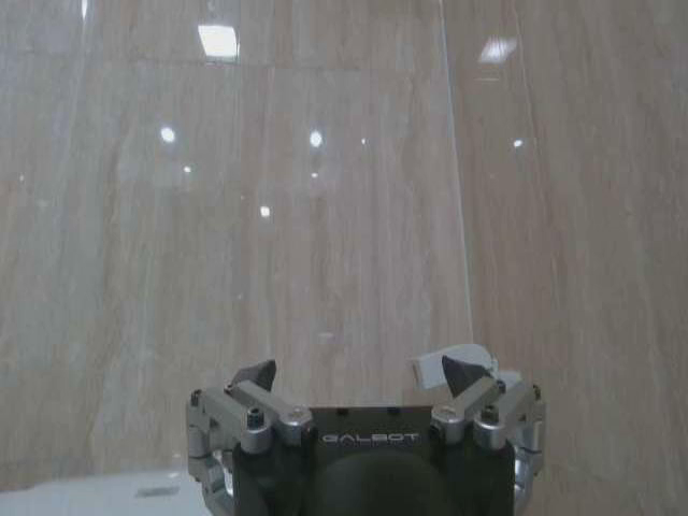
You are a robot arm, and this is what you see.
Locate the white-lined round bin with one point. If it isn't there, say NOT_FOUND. NOT_FOUND
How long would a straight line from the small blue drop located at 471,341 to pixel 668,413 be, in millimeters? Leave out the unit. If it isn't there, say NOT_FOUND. NOT_FOUND
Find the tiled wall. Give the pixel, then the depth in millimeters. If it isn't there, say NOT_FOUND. 360,371, 683 millimeters
